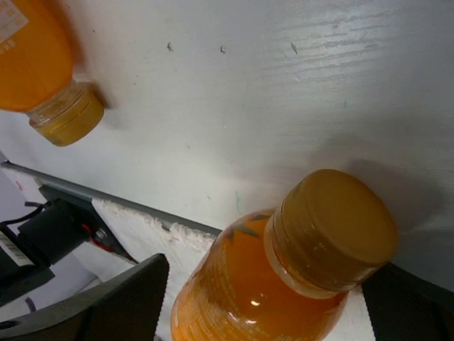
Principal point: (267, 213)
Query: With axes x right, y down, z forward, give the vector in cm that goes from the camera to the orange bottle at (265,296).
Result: -0.1, 2.9, 11.9
